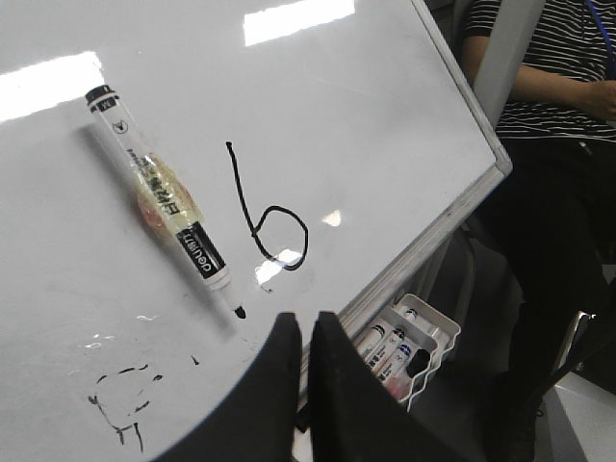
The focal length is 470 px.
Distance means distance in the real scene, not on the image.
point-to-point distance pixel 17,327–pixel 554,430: 43 centimetres.
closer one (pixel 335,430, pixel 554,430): Pixel 335,430.
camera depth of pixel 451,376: 128 centimetres.
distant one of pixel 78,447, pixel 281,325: Pixel 78,447.
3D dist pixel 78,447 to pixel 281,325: 16 centimetres.
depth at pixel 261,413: 7 centimetres.
